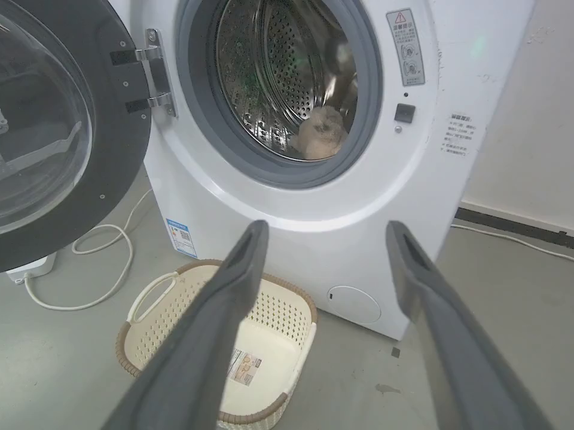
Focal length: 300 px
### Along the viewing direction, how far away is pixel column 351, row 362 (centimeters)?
Depth: 57.3 cm.

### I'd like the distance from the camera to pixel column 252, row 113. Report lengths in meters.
The depth is 0.676 m.

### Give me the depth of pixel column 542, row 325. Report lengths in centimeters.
I'd say 58.8 cm.

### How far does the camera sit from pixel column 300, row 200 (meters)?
About 0.529 m from the camera.

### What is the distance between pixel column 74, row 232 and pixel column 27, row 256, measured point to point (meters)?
My estimate is 0.070 m.

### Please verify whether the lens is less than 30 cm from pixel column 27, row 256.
no

